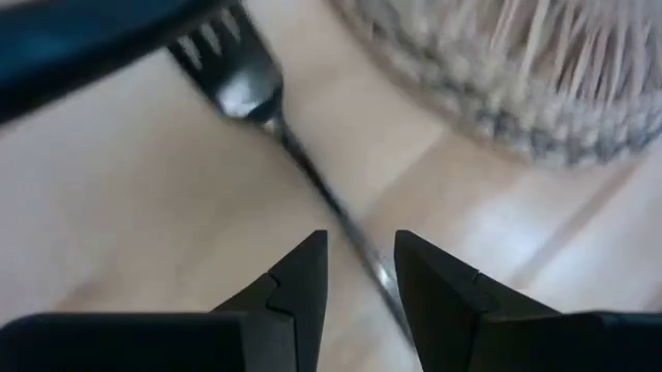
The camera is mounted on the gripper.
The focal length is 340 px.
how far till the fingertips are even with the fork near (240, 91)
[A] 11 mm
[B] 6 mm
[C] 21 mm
[C]
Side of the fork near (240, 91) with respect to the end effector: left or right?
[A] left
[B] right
[A]
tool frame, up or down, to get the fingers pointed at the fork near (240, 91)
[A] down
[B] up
[B]
